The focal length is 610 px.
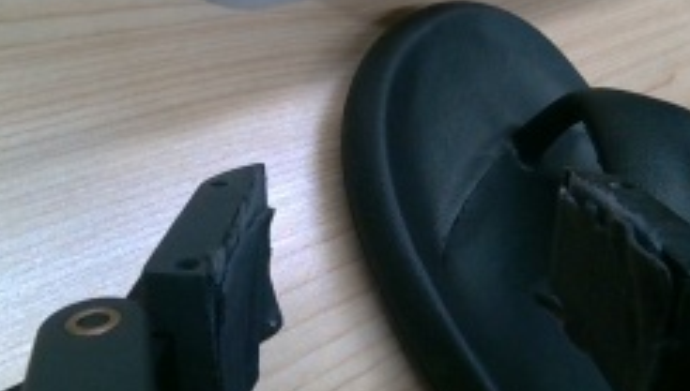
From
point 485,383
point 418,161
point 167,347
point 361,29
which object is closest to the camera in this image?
point 167,347

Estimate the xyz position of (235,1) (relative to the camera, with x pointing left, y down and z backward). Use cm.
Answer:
(3.4, -6.1, -19.2)

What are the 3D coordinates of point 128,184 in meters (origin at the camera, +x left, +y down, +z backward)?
(0.057, -0.003, -0.161)

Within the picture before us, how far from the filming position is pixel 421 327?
0.161 metres

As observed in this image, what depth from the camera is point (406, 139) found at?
0.178 metres

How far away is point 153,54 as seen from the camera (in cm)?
17.8

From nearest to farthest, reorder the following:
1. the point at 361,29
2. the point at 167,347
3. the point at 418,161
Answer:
the point at 167,347 → the point at 418,161 → the point at 361,29

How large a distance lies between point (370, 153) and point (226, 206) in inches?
3.41

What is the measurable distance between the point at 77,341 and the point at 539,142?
6.24 inches

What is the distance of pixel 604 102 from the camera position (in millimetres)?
171

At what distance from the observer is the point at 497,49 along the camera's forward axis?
20.6 cm

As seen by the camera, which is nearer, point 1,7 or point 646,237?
point 646,237

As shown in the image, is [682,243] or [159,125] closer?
[682,243]

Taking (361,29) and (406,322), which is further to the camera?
(361,29)

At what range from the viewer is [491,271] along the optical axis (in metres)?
0.176

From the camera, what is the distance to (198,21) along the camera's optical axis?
7.40 inches

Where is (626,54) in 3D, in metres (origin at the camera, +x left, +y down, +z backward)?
(-0.123, -0.062, -0.267)

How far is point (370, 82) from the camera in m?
0.183

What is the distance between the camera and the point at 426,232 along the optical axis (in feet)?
0.558

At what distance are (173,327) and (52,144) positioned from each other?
0.336 feet

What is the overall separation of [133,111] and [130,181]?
0.069ft

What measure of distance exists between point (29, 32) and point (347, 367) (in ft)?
0.410

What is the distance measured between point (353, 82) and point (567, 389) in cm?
10.6
